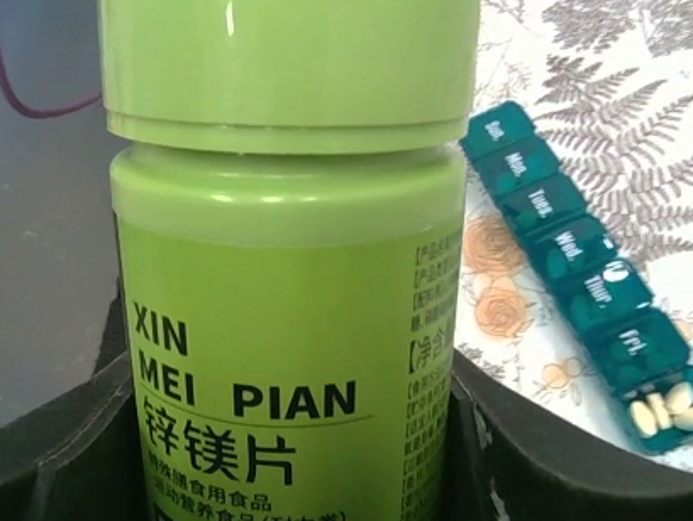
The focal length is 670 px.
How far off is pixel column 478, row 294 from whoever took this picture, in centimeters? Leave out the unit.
36.3
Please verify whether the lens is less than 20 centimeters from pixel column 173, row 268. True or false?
True
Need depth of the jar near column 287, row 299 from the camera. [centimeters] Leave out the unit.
7.5
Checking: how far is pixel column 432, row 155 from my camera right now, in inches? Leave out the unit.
3.2
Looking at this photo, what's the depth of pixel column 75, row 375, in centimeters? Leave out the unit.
41.3
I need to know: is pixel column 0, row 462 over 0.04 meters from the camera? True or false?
True
